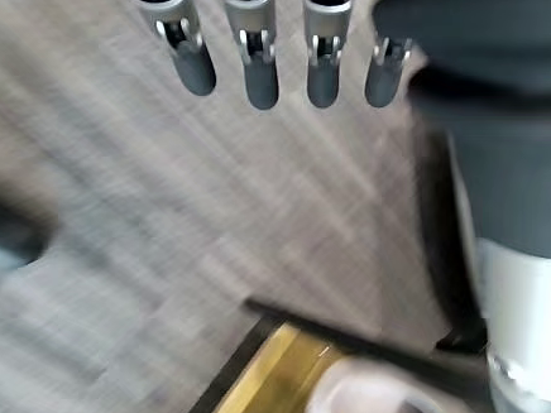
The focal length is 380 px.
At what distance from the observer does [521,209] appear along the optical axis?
62mm

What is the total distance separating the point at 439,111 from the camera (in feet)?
0.21

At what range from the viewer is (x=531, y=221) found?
0.06 m

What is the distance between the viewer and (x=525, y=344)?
0.278 feet

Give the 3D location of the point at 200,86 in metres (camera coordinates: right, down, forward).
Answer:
(-0.029, -0.047, 0.150)

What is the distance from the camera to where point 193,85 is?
150 mm

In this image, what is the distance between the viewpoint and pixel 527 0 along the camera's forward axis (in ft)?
0.14

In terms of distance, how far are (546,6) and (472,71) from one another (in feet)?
0.04

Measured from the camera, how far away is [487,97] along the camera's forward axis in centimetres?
5.2

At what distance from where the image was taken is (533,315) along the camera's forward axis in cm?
7.7

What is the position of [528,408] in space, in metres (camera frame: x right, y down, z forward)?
(0.074, 0.059, 0.103)

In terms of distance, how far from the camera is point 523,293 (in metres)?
0.07

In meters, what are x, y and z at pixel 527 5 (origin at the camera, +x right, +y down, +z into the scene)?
(0.029, -0.023, 0.042)

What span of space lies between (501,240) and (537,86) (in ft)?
0.11

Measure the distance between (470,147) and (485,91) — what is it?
0.01 meters
